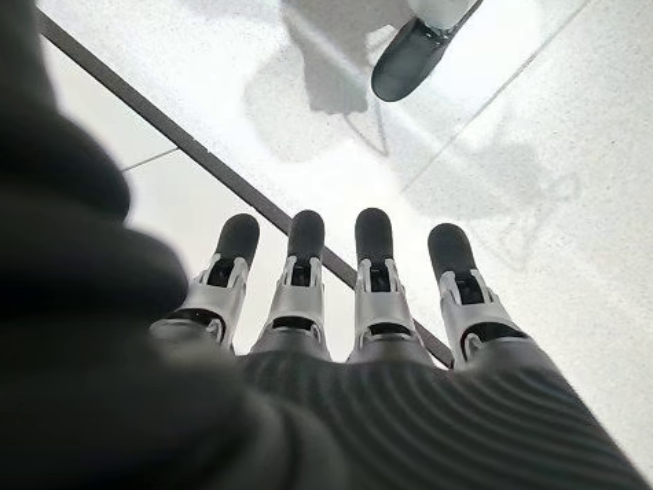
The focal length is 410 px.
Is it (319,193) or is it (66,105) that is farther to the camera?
(319,193)

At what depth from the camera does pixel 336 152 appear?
0.612 m

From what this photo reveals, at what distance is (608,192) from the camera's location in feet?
1.927

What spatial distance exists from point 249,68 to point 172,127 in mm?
151

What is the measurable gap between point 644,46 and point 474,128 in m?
0.217

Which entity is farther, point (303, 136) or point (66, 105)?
point (303, 136)

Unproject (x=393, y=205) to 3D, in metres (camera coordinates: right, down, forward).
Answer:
(0.102, -0.060, 0.628)

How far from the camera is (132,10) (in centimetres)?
58.2

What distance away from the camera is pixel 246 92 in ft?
1.974

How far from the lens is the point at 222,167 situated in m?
0.644

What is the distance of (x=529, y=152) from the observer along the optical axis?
584 millimetres

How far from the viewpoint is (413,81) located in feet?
1.809

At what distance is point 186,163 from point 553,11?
1.694 ft

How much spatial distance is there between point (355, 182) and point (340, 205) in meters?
0.043

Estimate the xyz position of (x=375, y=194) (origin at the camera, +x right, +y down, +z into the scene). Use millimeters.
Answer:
(75, -77, 624)

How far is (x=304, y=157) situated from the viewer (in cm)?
62.2

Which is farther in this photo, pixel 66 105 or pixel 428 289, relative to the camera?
pixel 428 289

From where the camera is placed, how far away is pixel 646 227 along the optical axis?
0.593 meters

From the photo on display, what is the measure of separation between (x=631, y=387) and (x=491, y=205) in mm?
351

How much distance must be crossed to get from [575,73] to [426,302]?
37.6 centimetres

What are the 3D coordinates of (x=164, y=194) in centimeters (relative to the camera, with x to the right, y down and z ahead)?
(-19.8, -6.1, 48.9)
